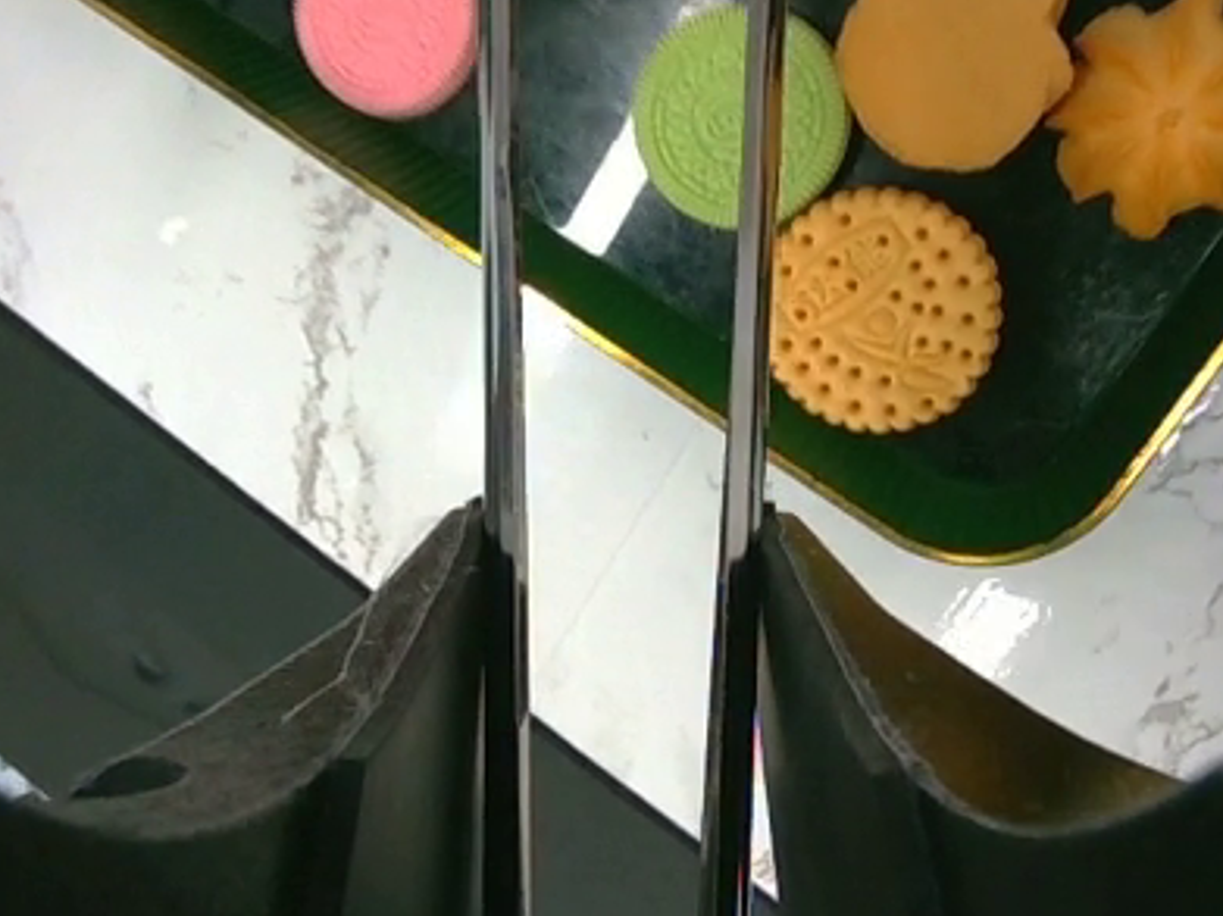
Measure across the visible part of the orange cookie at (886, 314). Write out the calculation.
Real size ≈ 4.7 cm
Endpoints: (886, 189), (886, 432)
Size in pixels = 432 − 189 = 243 px
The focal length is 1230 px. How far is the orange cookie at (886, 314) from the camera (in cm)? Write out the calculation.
Distance = focal length × real size ÷ size in pixels = 1230 × 4.7 ÷ 243 = 23.8 cm
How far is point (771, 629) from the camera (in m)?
0.127
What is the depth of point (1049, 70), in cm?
21.8
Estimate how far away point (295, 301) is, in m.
0.298
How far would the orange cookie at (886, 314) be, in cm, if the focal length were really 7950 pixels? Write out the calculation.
Distance = focal length × real size ÷ size in pixels = 7950 × 4.7 ÷ 243 = 153.8 cm
